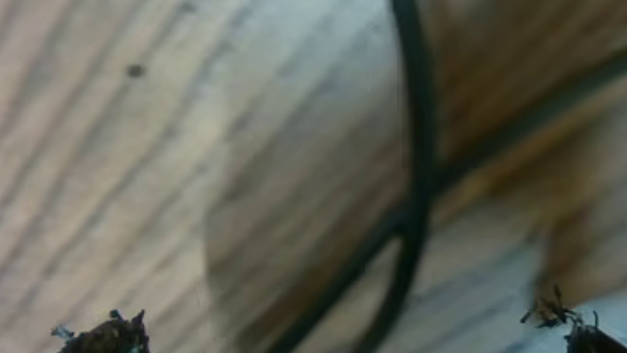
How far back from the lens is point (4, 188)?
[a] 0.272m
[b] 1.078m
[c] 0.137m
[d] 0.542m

[c]

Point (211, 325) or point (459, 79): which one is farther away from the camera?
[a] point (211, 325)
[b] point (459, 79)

[a]

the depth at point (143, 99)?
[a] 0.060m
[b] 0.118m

[b]

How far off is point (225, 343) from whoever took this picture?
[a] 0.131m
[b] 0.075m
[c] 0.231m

[a]

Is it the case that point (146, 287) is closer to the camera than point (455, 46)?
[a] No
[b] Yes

[a]

